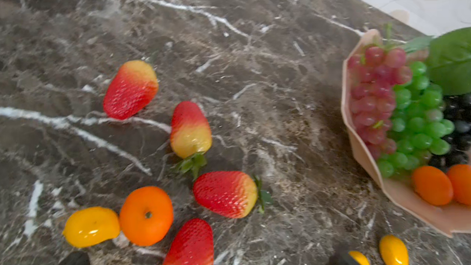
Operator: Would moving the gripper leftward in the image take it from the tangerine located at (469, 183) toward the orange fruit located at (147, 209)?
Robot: yes
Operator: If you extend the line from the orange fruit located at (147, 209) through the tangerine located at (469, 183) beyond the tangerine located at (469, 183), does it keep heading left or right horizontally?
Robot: right
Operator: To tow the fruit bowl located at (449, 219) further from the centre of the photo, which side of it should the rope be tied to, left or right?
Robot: right
